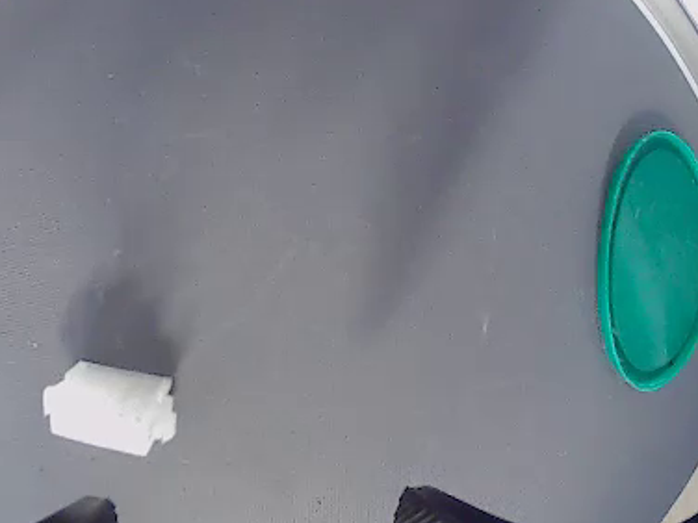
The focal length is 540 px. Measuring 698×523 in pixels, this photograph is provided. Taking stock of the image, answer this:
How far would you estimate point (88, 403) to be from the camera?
0.092 m

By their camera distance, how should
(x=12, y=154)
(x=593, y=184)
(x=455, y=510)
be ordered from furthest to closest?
(x=593, y=184) > (x=12, y=154) > (x=455, y=510)

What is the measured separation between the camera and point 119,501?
0.382 feet

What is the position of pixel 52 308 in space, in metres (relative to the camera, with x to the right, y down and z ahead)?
(-0.070, 0.012, 0.110)

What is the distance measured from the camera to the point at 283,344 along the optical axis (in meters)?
0.120

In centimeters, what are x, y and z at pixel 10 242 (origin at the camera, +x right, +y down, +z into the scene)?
(-8.3, -0.4, 10.7)

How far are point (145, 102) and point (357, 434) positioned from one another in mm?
95

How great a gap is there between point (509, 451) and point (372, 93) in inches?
4.13

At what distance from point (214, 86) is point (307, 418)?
0.081 meters

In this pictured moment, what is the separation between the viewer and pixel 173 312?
11.5cm

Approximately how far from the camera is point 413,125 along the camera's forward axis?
121mm

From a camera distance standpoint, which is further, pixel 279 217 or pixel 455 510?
pixel 279 217

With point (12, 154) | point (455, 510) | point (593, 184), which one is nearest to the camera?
point (455, 510)

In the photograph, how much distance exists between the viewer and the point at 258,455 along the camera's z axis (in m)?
0.121

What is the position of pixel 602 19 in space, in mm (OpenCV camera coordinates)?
(94, -80, 130)

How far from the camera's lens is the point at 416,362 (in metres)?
0.125

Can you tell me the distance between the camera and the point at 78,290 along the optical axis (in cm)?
11.1

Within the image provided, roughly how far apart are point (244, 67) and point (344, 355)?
71 millimetres

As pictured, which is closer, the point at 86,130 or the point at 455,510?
the point at 455,510

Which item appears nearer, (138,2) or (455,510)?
(455,510)

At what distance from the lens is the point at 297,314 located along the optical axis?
0.393 feet

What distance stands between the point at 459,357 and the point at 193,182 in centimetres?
7.6

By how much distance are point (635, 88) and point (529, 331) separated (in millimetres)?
93
